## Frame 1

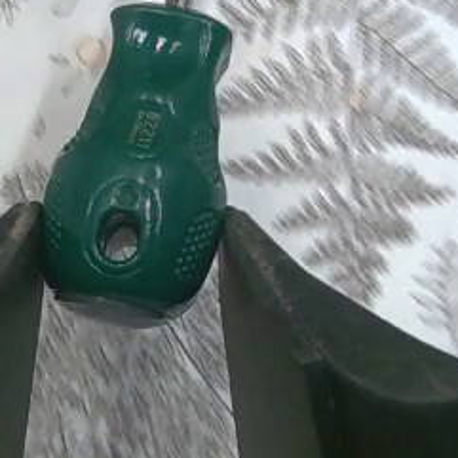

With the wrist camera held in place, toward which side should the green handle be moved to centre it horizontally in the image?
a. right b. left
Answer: a. right
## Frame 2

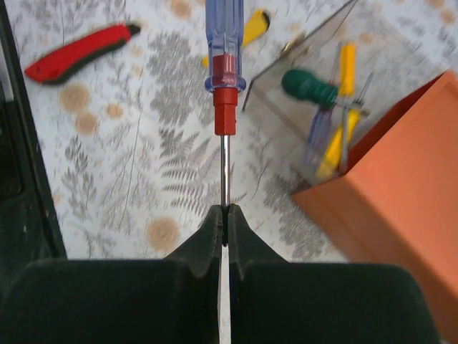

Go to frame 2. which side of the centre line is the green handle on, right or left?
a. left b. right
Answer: b. right
